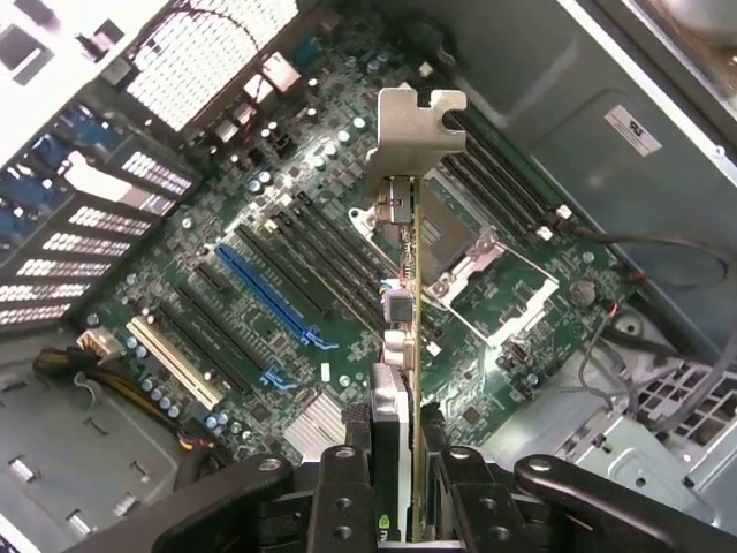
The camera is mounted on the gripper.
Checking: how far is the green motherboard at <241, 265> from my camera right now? 32.7 cm
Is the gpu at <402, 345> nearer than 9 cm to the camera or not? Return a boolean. false
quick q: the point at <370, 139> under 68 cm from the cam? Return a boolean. true
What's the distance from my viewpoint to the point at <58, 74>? 18.4 cm
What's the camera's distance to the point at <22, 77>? 31.3 cm
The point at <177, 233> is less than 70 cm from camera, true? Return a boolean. true
